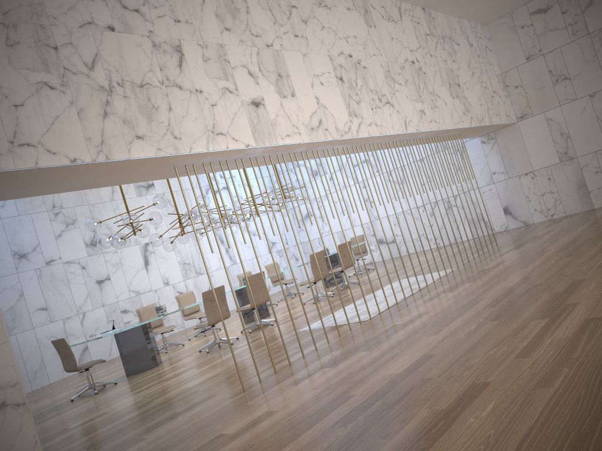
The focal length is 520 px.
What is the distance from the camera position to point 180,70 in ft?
17.9

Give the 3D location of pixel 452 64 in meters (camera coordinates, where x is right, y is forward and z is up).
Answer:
(3.10, 10.67, 3.29)

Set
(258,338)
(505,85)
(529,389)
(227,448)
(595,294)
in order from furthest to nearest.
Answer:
(505,85)
(258,338)
(595,294)
(227,448)
(529,389)

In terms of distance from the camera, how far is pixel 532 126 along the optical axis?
491 inches

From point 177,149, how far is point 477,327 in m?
3.41

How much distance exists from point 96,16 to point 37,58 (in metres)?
0.81

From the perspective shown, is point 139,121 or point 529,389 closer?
point 529,389

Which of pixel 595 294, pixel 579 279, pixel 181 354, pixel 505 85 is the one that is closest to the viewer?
pixel 595 294

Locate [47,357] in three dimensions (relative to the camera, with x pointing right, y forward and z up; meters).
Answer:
(-5.51, 11.32, -2.88)

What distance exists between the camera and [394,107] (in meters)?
8.50

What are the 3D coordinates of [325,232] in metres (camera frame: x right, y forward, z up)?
(0.82, 17.18, -0.24)

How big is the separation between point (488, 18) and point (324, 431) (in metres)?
11.5

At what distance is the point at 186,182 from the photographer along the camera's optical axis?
49.7ft

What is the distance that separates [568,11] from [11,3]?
11.4 metres

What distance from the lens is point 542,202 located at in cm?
1264

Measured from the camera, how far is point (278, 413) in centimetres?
431

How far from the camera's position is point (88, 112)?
4.58 meters

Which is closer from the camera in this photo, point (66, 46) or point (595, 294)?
point (66, 46)

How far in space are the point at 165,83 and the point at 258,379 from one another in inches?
127

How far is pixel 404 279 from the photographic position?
33.0 feet

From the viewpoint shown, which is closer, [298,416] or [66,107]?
[298,416]

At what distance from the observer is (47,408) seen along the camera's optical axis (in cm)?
821

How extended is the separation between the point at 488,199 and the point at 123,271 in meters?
9.47
